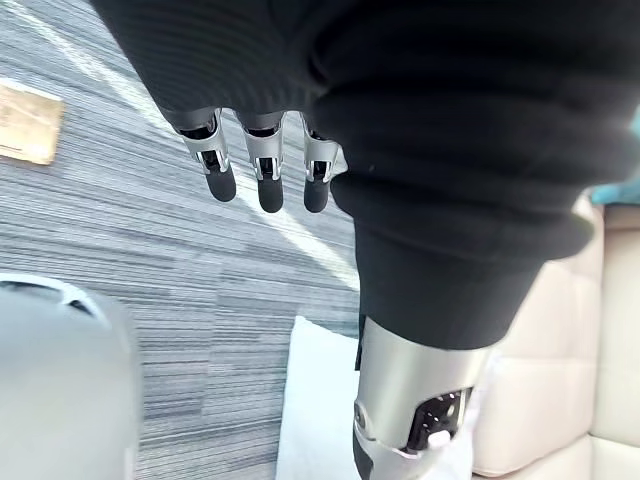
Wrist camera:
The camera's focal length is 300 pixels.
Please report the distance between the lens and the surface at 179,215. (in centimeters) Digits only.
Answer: 50
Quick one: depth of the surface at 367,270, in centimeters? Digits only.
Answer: 7
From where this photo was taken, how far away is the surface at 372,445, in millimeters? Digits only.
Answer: 78
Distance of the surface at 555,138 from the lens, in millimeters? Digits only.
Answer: 48
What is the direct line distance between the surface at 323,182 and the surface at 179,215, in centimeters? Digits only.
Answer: 42
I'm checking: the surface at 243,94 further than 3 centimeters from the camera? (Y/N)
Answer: Y.
